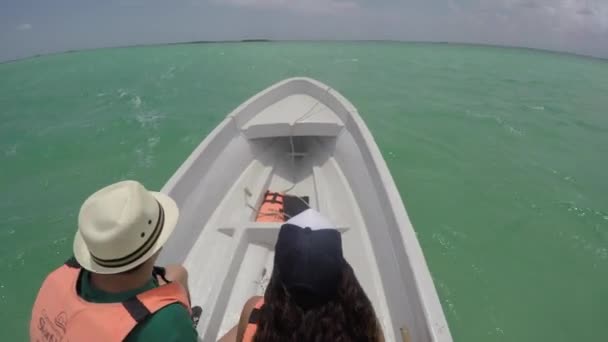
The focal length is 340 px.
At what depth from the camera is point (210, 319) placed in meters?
2.46

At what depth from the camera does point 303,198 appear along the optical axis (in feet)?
14.2

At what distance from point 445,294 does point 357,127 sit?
264 centimetres

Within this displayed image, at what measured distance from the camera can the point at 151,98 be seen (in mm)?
20922

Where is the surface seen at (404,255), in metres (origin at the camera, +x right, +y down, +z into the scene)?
(0.70, 0.59, 2.39)

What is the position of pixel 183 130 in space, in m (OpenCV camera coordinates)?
(-4.68, -1.57, 13.35)

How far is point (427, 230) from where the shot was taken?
20.4 ft

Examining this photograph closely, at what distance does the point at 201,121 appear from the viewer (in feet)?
48.9

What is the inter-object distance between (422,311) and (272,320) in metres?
1.11

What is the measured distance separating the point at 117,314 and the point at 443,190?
7701mm

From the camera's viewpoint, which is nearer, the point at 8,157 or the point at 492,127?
the point at 8,157

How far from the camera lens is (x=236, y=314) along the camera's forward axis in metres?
2.71

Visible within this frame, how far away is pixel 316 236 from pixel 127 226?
733mm

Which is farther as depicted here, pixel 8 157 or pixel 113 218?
pixel 8 157

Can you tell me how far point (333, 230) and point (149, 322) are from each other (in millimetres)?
771

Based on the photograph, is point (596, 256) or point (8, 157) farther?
point (8, 157)

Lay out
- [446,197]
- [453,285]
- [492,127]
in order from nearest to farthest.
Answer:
[453,285] < [446,197] < [492,127]

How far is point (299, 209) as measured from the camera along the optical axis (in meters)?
4.05

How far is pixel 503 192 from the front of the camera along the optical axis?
8.02 meters

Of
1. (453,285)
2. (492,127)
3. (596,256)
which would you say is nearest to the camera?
(453,285)

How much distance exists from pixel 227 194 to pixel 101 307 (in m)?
2.90

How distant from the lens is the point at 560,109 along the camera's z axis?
1931 cm

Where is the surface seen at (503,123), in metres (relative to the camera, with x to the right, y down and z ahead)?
(8.73, -2.08, 15.04)
